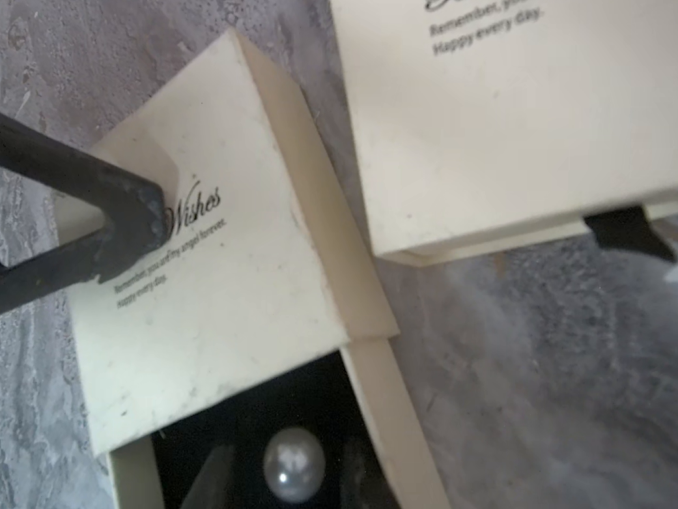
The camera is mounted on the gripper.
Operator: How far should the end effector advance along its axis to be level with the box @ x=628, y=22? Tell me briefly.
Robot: 0.5 inches ahead.
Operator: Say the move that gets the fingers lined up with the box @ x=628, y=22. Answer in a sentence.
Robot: Go 2.1 inches right and 3.3 inches up.
